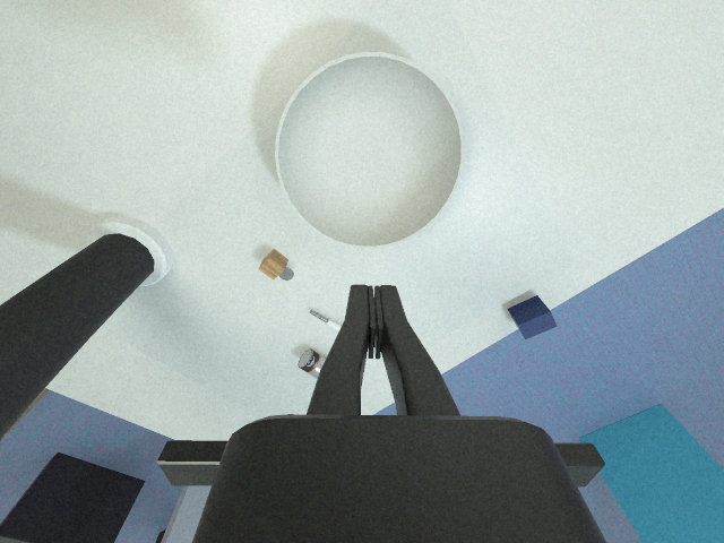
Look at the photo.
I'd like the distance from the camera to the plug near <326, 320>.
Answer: about 453 millimeters
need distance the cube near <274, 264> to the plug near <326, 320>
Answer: about 122 millimeters
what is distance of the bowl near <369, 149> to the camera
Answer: about 330 millimeters
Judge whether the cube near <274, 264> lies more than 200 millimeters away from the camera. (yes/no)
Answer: yes
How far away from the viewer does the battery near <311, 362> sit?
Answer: about 470 millimeters
